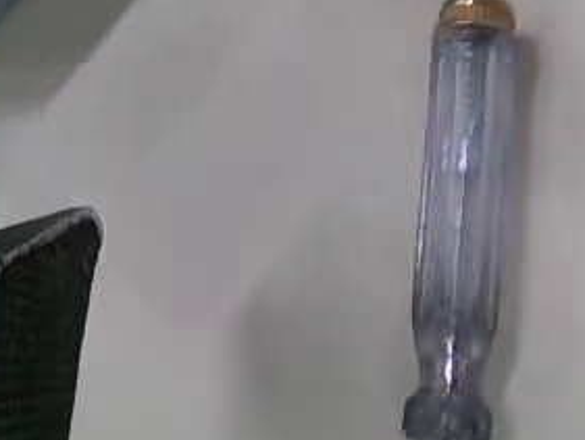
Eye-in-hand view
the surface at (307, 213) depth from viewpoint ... 5.2 inches
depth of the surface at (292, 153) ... 5.2 inches
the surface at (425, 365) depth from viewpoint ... 4.8 inches
